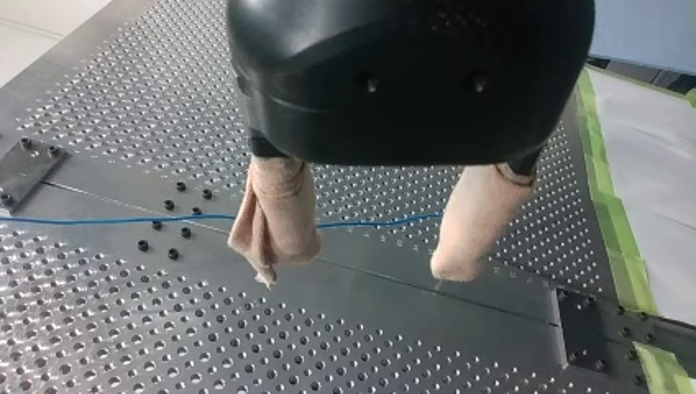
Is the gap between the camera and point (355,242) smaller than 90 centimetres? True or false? true
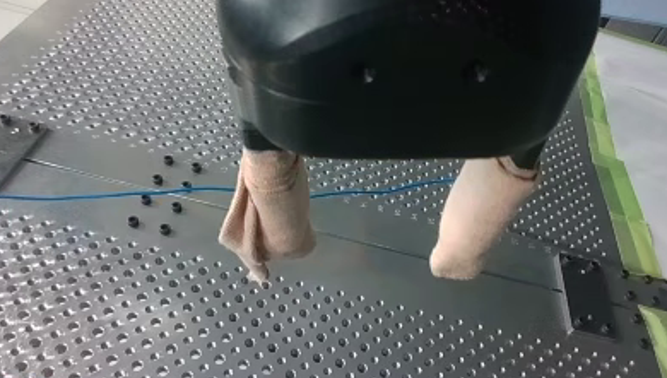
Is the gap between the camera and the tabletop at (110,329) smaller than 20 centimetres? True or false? false
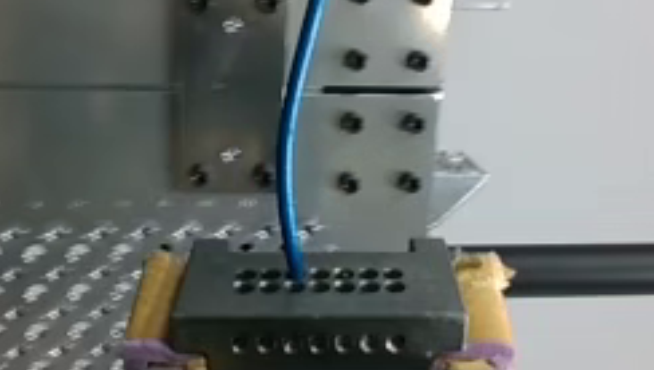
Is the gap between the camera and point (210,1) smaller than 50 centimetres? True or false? true
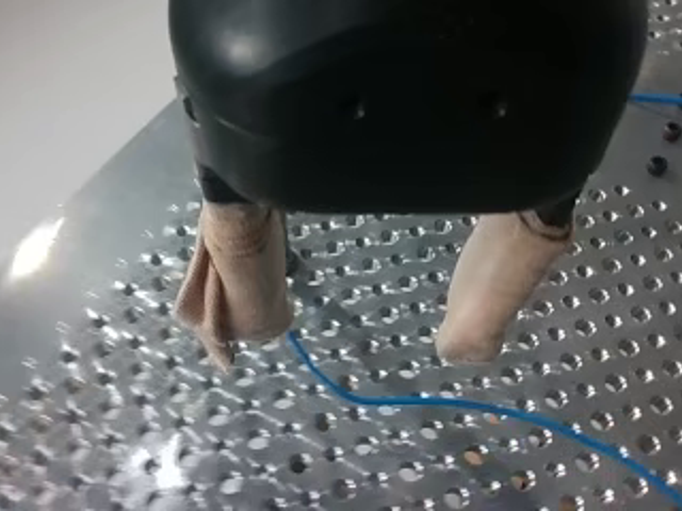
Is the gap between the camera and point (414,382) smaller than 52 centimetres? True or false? true
